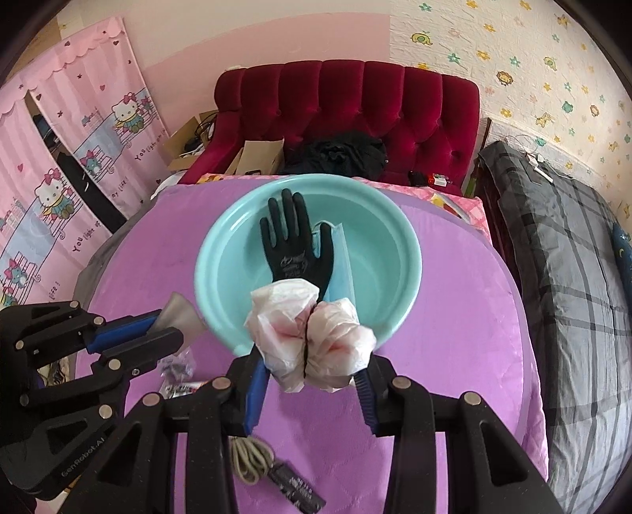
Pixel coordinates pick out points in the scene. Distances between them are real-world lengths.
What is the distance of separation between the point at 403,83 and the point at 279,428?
117.7cm

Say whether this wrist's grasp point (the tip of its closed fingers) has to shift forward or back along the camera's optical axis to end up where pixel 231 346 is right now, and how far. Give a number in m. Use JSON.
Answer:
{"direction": "forward", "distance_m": 0.097}

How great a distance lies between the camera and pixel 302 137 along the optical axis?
992mm

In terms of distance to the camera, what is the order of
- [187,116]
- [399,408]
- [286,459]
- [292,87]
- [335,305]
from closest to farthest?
[399,408]
[335,305]
[286,459]
[292,87]
[187,116]

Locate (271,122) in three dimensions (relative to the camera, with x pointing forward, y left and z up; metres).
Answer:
(0.961, 0.186, 0.707)

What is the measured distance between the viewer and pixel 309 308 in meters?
0.106

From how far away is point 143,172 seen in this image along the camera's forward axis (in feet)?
3.735

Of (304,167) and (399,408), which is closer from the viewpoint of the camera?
(399,408)

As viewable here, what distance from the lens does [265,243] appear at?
34.7 centimetres

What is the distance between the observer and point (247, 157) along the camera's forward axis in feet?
3.334

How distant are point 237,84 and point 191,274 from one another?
1024mm

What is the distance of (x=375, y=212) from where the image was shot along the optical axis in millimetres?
314

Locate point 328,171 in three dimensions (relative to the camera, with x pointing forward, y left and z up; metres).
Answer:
(0.854, -0.063, 0.388)

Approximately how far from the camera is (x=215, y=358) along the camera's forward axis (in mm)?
317

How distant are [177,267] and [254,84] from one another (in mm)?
976

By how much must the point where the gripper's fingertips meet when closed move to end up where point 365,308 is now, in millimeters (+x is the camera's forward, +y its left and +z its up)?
(188, -71, -10)

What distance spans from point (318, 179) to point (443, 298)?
252 millimetres

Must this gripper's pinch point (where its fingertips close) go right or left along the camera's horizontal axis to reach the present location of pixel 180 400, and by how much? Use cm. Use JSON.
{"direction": "left", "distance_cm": 4.8}

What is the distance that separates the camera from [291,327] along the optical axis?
10.2cm

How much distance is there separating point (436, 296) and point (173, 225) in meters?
0.510

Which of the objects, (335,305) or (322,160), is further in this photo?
(322,160)

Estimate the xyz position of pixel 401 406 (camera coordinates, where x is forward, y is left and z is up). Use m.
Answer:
(0.068, -0.030, -0.043)

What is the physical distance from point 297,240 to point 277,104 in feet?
3.044

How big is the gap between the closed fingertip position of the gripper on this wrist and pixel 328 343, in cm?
3.7

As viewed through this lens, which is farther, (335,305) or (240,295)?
(240,295)

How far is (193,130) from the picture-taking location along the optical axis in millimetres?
1130

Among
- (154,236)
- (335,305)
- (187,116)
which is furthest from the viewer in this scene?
(187,116)
